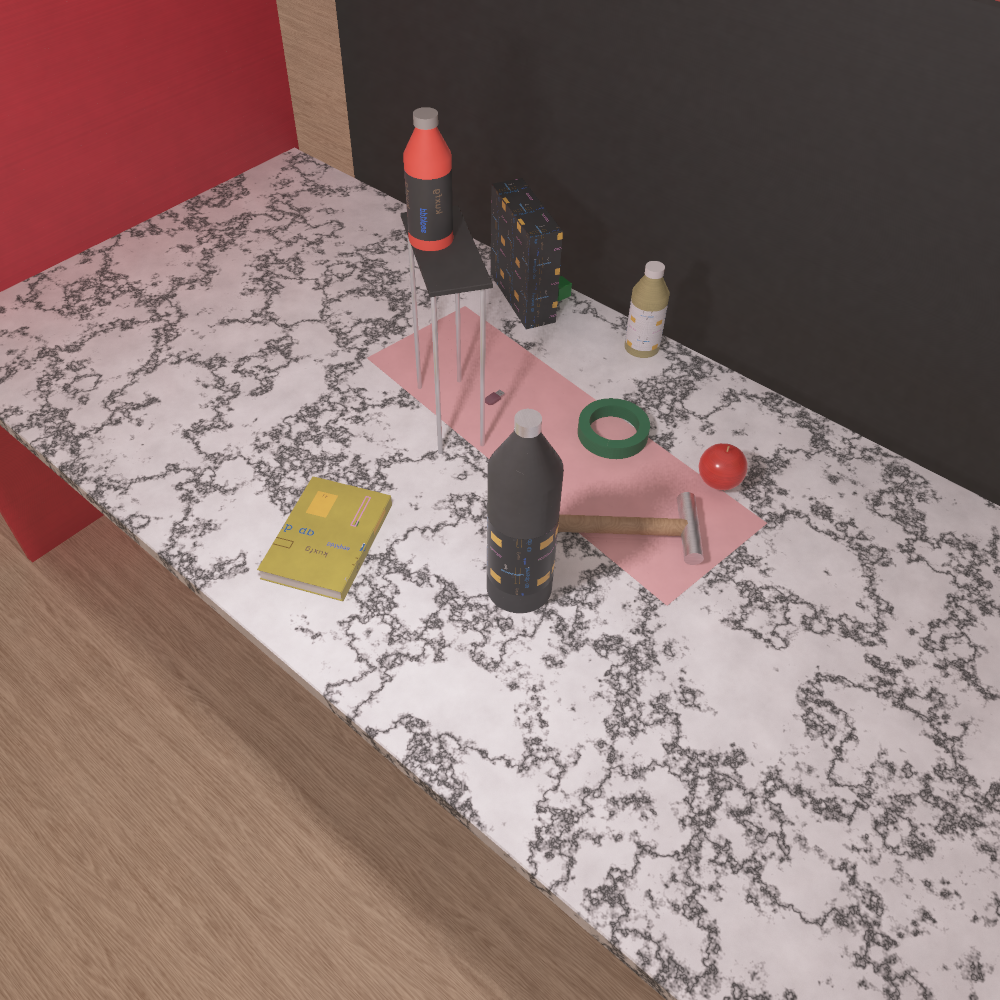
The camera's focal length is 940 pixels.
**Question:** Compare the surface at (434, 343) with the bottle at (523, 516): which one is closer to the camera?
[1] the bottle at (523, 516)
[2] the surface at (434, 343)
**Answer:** 1

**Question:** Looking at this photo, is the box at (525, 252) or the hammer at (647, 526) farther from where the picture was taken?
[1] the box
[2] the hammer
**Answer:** 1

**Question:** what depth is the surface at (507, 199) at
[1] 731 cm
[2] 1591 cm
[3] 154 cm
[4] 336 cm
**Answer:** 3

